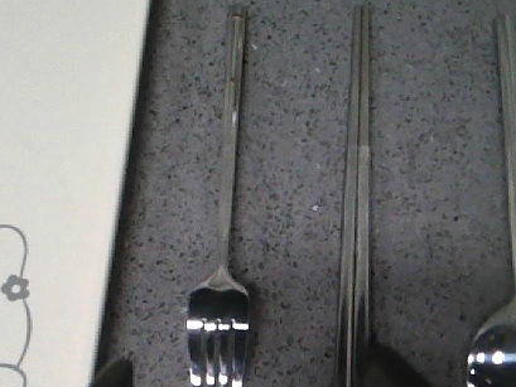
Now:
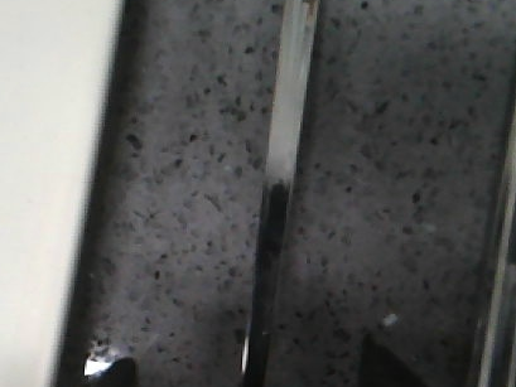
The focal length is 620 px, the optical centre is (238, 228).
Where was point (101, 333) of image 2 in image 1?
[140, 208]
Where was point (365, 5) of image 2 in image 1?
[269, 37]
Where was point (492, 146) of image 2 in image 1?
[344, 94]
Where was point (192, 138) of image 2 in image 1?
[184, 106]
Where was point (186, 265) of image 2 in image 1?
[185, 169]
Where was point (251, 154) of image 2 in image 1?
[216, 111]
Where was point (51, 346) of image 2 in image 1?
[114, 205]
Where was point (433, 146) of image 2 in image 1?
[313, 98]
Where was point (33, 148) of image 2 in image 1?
[100, 119]
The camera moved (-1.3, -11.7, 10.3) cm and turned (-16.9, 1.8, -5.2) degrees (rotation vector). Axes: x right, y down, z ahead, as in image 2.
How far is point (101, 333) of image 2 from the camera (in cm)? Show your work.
In image 1: (140, 208)
Lens distortion: small
Without the rotation = (140, 208) rotated by (16.9, -1.8, 5.2) degrees = (125, 7)
Parallax in y = 7 - 333 = -326 px
Pixels from centre = 7 - 228 = -221 px
Depth = (focal length * move down - pixels from centre * move ahead) / parallax = (620 * (-11.7) - (-221) * 10.3) / (-326) = (-7254 - (-2276.3)) / (-326) = -4977.7 / (-326) = 15.3 cm
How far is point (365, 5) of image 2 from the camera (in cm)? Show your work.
In image 1: (269, 37)
Lens distortion: small
Without the rotation = (269, 37) rotated by (16.9, -1.8, 5.2) degrees = (282, -186)
Parallax in y = -186 - 5 = -191 px
Pixels from centre = -186 - 228 = -414 px
Depth = (focal length * move down - pixels from centre * move ahead) / parallax = (620 * (-11.7) - (-414) * 10.3) / (-191) = (-7254 - (-4264.2)) / (-191) = -2989.8 / (-191) = 15.7 cm
